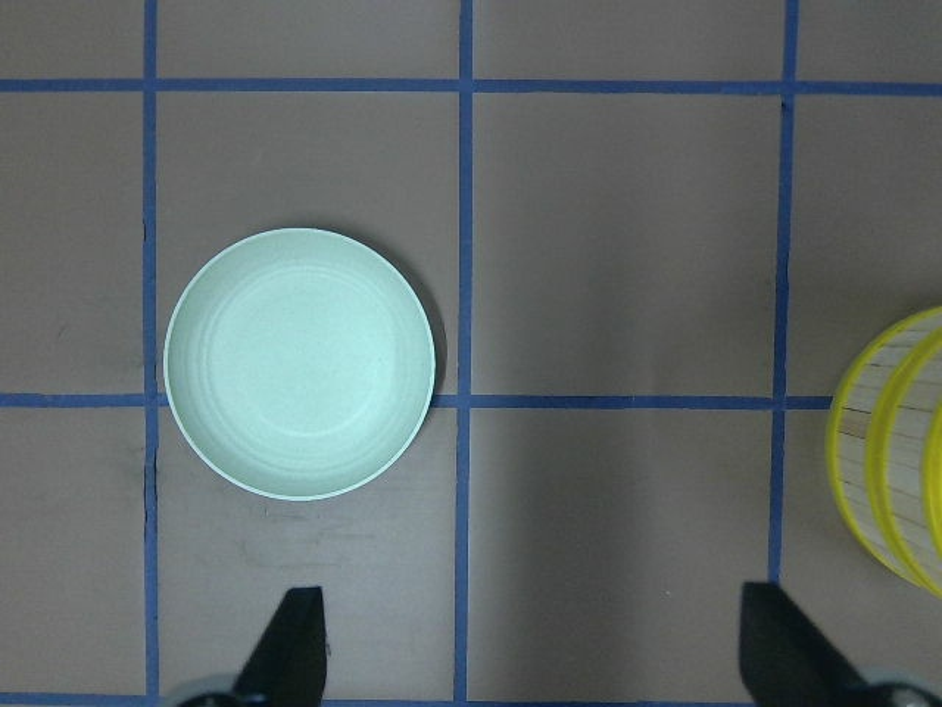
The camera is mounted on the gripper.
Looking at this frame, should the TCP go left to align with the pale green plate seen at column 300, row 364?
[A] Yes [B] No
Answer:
A
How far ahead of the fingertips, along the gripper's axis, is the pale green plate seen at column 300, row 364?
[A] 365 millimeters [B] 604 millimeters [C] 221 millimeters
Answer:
A
